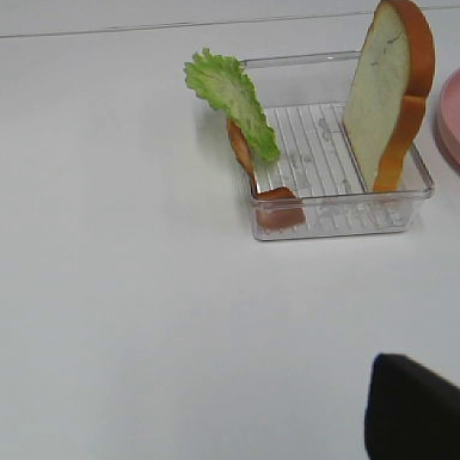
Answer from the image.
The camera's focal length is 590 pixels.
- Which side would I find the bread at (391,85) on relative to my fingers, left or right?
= right
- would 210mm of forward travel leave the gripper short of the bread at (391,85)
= yes
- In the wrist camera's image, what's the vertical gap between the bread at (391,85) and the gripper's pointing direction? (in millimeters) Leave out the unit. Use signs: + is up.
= 27
